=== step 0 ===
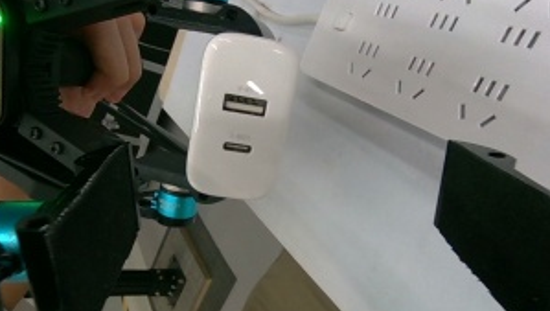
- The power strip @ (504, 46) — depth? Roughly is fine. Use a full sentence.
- The power strip @ (504, 46) is at a depth of 20 centimeters.
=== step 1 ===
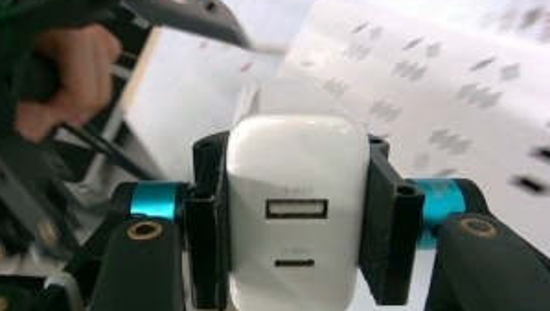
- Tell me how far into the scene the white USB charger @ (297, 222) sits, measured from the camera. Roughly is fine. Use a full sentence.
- The camera is separated from the white USB charger @ (297, 222) by 9 centimeters.
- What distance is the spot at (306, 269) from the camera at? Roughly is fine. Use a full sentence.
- The depth of the spot at (306, 269) is 10 centimeters.
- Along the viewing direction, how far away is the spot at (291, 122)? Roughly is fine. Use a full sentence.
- Looking through the camera, the spot at (291, 122) is about 9 centimeters away.
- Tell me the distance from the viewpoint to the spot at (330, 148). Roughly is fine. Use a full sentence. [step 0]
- The camera is separated from the spot at (330, 148) by 31 centimeters.
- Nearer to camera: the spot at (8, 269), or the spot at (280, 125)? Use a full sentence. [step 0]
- Depth-wise, of the spot at (8, 269) and the spot at (280, 125), the nearer is the spot at (8, 269).
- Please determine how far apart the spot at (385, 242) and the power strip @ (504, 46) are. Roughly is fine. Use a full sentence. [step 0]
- From the spot at (385, 242) to the power strip @ (504, 46) it is 13 centimeters.
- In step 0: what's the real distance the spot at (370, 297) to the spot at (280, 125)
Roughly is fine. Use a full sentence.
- As the crow flies, the spot at (370, 297) to the spot at (280, 125) is 18 centimeters.
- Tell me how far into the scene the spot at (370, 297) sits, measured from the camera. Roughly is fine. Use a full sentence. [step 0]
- The distance from the camera to the spot at (370, 297) is 26 centimeters.
